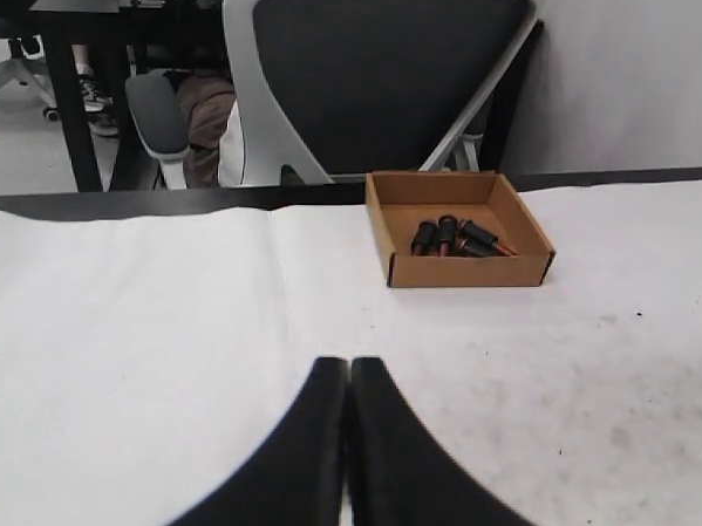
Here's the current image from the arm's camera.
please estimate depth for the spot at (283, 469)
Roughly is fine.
Around 8 cm.

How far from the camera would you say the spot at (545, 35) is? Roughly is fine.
Around 142 cm.

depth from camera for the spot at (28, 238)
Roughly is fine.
Around 54 cm.

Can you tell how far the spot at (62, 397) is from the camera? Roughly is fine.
Around 40 cm.

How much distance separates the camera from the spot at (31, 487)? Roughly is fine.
Around 35 cm.

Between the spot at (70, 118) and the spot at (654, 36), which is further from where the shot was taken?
The spot at (70, 118).

